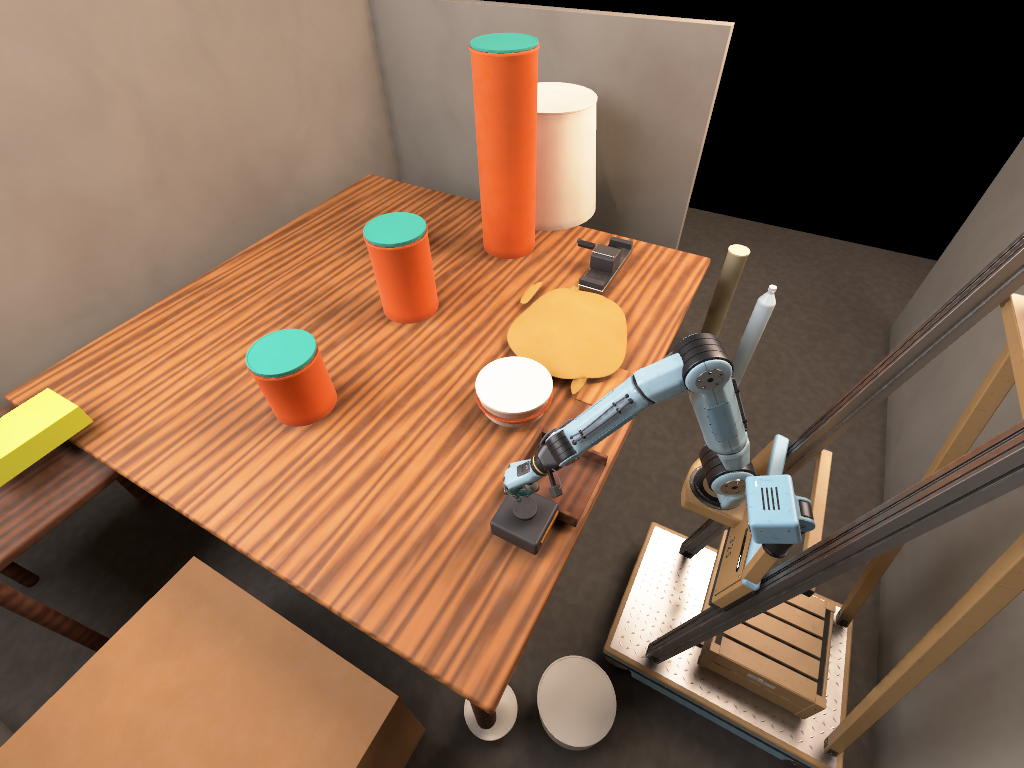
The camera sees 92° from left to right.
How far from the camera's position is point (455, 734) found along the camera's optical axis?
1715 mm

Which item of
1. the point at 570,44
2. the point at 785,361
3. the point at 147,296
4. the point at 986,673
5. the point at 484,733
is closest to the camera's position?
the point at 986,673

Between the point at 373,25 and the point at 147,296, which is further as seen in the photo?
the point at 373,25

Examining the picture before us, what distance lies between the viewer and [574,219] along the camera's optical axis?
257.4 centimetres

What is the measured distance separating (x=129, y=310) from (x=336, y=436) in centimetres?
145.0

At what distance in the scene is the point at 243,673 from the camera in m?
1.408

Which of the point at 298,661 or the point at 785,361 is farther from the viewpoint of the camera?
the point at 785,361

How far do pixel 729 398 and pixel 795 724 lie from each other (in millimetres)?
1233

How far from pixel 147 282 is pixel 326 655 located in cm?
195.9

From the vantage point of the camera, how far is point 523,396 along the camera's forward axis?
5.440 ft

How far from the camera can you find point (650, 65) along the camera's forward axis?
242.5 cm

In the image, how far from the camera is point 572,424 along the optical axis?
1177mm

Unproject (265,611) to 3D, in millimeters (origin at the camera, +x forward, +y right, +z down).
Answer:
(1524, -755, 697)

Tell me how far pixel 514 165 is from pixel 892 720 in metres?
2.403

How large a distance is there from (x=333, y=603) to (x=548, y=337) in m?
1.159

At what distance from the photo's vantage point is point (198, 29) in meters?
2.183

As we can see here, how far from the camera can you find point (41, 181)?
1.892 meters

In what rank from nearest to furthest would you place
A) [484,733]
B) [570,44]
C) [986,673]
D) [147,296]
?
[986,673] → [484,733] → [147,296] → [570,44]

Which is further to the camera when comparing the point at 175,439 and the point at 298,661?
the point at 175,439

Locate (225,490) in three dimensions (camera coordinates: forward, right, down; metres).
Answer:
(1.543, -0.888, 0.330)

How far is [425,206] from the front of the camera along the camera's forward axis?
9.142ft

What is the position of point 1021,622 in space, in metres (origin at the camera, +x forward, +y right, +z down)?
(1.260, 1.290, 0.604)

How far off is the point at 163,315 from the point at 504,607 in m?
1.930
